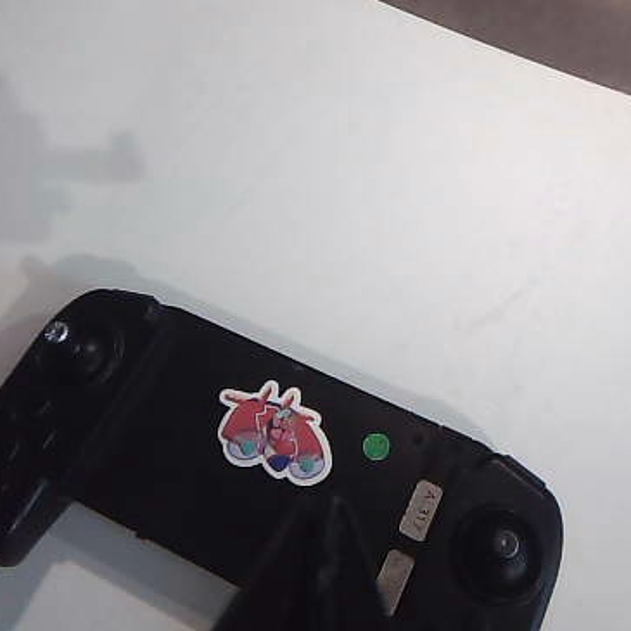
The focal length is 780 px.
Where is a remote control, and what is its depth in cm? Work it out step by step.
Pixel: (140, 414)
Edges: (231, 582), (277, 353)
Apparent size = √((277 − 231)² + (582 − 353)²) = 234 px
Actual size ≈ 8.3 cm
Depth = focal length × actual size / apparent size = 780 × 8.3 / 234 = 27.7 cm
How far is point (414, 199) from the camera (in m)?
0.359
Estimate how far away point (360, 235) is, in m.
0.354
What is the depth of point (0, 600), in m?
0.306
